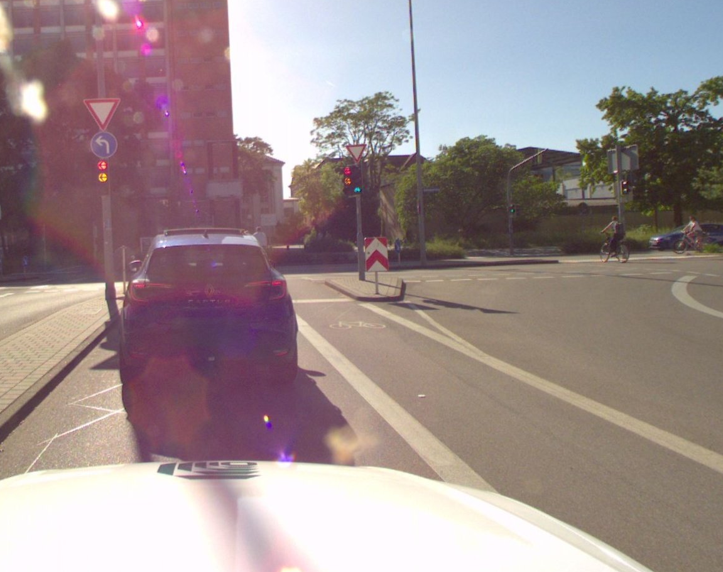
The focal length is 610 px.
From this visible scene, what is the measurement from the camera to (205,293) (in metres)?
5.62

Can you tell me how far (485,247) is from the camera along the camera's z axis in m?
47.6

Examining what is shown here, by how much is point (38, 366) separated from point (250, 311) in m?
2.48

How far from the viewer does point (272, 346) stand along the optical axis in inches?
229

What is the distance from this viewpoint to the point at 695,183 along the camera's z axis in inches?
1914

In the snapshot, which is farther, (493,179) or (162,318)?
(493,179)

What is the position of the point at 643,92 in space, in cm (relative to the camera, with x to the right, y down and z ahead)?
(2036, -1482, 5271)

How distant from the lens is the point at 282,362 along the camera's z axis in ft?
19.7

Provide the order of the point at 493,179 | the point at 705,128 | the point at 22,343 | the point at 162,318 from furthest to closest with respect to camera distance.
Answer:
the point at 705,128, the point at 493,179, the point at 22,343, the point at 162,318

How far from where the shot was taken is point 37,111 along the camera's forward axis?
147 ft

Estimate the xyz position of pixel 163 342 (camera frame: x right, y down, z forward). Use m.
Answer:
(-1.92, 0.55, 5.65)

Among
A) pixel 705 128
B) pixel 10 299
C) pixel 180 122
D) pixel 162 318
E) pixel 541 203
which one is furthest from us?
pixel 180 122

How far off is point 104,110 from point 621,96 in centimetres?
4666

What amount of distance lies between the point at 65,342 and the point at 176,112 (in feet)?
242

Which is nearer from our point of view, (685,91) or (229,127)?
(685,91)

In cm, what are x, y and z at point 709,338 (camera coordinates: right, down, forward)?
(438, 63, 975)

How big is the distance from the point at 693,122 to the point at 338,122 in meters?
33.4

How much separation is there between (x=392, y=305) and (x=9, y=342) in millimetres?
7712

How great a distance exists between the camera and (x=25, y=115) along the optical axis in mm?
43285

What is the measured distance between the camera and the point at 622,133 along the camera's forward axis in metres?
52.8

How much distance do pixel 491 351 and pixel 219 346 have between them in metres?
4.01

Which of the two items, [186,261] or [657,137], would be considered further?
[657,137]

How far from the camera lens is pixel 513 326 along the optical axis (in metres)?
10.5
